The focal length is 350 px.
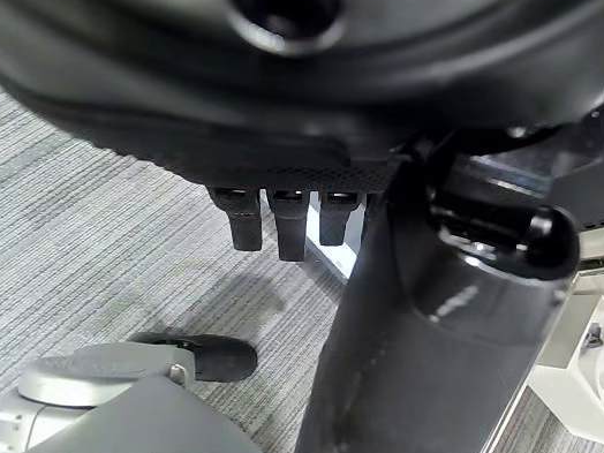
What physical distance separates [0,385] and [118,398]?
44.4cm

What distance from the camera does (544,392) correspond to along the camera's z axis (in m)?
0.706

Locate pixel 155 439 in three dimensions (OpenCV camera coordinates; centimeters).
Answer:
(-6.1, 8.9, 14.5)

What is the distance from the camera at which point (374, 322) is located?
5.9cm

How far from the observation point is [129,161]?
597 millimetres

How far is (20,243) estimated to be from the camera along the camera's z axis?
0.537 m

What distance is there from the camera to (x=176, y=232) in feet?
1.940

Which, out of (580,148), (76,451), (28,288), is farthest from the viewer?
(28,288)

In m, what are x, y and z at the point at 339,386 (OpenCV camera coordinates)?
(0.007, 0.032, 0.066)

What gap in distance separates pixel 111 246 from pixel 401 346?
0.594m

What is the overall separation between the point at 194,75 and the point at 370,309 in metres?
0.045

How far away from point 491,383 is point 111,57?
75mm

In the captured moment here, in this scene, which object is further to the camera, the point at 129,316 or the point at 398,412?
the point at 129,316

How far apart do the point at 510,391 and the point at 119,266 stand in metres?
0.595

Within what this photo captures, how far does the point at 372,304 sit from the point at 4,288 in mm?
634

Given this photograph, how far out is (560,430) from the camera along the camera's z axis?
71.2 cm

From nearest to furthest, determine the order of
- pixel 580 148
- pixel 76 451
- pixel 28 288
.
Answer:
pixel 580 148
pixel 76 451
pixel 28 288

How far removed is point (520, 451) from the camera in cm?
67.7

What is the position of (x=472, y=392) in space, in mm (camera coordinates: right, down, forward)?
(29, 28, 55)

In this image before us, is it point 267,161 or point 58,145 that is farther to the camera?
point 58,145

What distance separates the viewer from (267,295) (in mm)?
610

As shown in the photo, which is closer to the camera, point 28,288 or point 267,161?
point 267,161

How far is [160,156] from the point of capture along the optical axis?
6.5 centimetres
